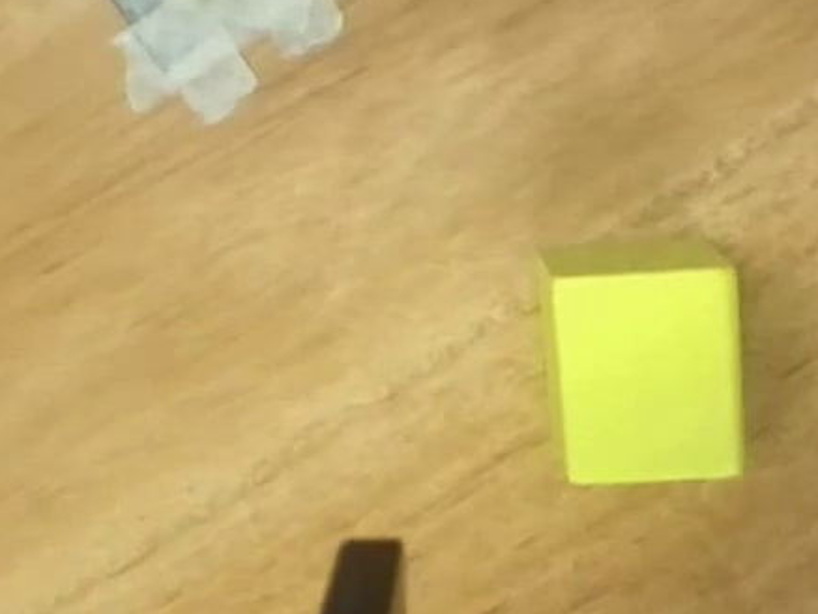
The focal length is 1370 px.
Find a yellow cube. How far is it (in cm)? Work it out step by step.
Pixel: (646, 371)
Edge pixels: (553, 366), (742, 356)
Span in pixels = √((742 − 553)² + (366 − 356)²) = 189 px
Actual span ≈ 2.9 cm
Depth = focal length × actual span / span in pixels = 1370 × 2.9 / 189 = 21.0 cm
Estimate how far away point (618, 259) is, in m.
0.220
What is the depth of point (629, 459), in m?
0.217
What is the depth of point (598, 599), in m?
0.257
